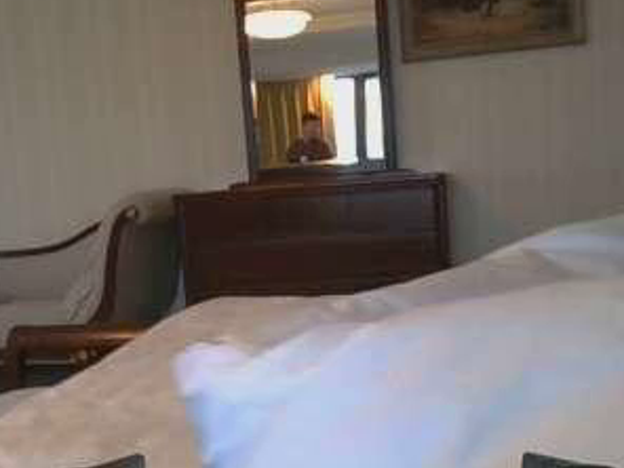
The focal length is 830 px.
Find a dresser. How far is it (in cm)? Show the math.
Pixel: (340, 232)
Endpoints: (183, 245), (446, 226)
Span in pixels = sqrt((446 - 183)^2 + (245 - 226)^2) = 264 px
Actual span ≈ 107.9 cm
Depth = focal length * actual span / span in pixels = 830 * 107.9 / 264 = 339.2 cm
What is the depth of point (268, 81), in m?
3.701
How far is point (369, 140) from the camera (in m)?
3.641
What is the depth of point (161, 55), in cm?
380.2
